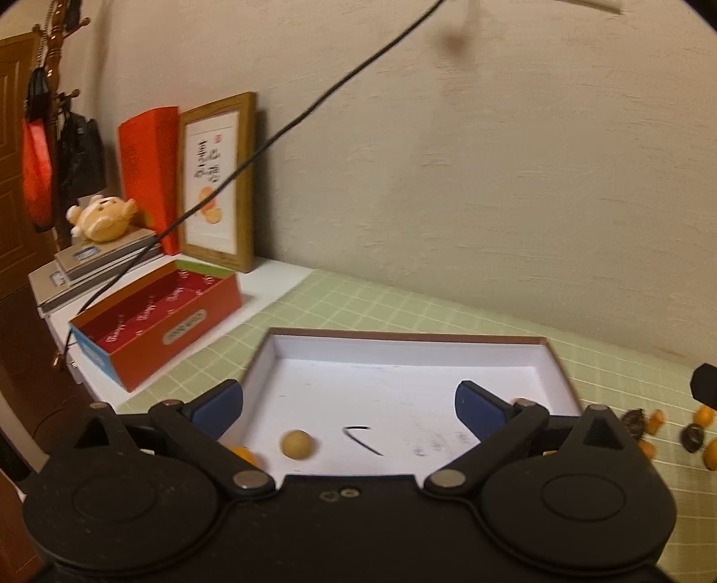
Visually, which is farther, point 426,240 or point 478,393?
point 426,240

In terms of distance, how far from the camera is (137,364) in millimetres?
332

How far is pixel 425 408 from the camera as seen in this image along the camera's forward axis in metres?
0.32

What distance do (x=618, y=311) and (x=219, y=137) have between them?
2.444 ft

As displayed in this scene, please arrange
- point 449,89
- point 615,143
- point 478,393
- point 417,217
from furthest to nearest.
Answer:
point 417,217 > point 449,89 > point 615,143 > point 478,393

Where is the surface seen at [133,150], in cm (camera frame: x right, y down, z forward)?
(-54.1, -37.5, 62.5)

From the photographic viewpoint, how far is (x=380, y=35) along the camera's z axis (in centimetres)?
37.1

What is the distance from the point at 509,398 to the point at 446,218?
271 millimetres

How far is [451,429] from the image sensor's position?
0.29 meters

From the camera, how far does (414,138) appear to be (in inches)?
16.97

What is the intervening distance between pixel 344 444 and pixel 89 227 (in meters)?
0.77

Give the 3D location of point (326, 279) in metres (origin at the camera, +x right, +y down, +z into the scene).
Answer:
(-0.044, -0.040, 0.555)

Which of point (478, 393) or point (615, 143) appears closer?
point (478, 393)

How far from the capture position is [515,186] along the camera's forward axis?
392mm

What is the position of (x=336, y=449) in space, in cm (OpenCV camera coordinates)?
(-1.5, 13.0, 27.7)

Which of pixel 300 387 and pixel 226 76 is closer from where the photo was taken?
pixel 300 387

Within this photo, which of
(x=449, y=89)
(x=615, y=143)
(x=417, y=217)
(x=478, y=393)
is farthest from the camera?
(x=417, y=217)

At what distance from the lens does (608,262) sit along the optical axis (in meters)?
0.36

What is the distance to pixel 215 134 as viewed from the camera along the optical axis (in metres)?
0.55

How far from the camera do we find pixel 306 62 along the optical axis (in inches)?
17.42

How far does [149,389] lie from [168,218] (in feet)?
1.61

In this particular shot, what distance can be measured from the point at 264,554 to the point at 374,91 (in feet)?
1.72

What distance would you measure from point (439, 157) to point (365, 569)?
475 mm
